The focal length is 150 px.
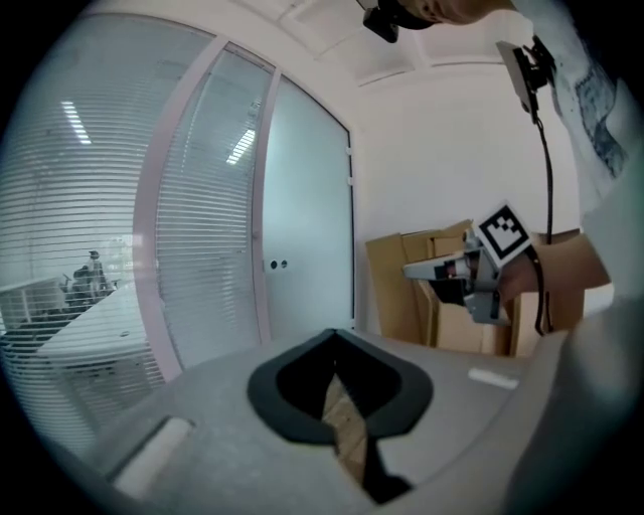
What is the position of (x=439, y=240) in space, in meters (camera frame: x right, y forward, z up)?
(0.744, 0.858, 0.096)

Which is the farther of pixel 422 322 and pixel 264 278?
pixel 422 322

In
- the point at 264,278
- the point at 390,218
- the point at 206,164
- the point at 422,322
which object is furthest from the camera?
the point at 390,218

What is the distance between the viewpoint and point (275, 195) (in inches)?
27.79

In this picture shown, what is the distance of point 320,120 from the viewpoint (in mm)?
937

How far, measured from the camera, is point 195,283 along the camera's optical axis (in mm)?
421

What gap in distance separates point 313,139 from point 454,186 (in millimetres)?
1115

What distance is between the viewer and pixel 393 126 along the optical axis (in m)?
1.18

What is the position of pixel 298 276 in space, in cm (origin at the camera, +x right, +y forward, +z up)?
(-15.3, 83.3, -11.5)

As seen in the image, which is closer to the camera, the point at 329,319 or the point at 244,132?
the point at 244,132

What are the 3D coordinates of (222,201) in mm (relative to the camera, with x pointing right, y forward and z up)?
(-389, 491, 204)

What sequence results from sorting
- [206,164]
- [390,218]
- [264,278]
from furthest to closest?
[390,218]
[264,278]
[206,164]

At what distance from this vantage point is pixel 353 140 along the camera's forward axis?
4.098 feet

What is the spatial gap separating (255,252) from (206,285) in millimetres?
227

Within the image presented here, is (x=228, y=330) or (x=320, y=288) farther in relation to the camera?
(x=320, y=288)

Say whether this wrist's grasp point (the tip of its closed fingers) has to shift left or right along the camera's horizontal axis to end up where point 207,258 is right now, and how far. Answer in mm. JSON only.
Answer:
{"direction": "left", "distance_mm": 425}

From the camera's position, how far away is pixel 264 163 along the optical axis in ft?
2.00

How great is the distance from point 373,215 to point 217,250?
121.5 centimetres

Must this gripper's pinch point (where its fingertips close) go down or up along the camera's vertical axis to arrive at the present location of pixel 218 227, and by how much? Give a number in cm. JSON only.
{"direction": "up", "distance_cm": 15.6}

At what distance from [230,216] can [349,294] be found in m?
1.06

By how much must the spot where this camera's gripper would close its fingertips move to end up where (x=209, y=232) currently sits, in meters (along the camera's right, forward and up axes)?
(-0.422, 0.351, 0.135)

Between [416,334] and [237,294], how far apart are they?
1.14 metres

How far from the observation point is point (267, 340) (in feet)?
2.04

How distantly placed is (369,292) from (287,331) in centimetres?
83.5

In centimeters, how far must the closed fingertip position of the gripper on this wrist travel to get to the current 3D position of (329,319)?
104.0

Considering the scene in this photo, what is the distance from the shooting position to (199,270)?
1.425 ft

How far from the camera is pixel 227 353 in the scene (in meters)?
0.48
